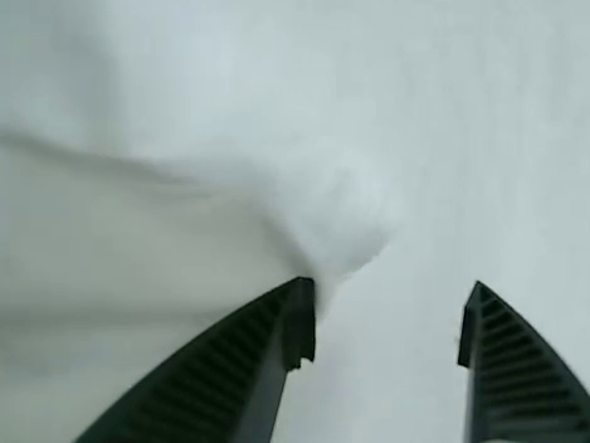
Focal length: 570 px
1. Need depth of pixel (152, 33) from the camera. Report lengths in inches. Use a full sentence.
Looking through the camera, pixel (152, 33) is about 6.4 inches away.
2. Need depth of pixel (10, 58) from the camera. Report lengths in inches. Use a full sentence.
From the lens, pixel (10, 58) is about 6.5 inches away.
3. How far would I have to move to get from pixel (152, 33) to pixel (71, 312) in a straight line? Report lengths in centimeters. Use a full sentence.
The direct distance between pixel (152, 33) and pixel (71, 312) works out to 7.9 centimeters.
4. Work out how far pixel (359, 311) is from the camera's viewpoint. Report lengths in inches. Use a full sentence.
The camera is separated from pixel (359, 311) by 6.7 inches.
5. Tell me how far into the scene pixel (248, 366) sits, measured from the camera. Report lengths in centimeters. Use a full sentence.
Pixel (248, 366) is at a depth of 9.6 centimeters.
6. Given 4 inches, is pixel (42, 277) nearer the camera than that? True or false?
False
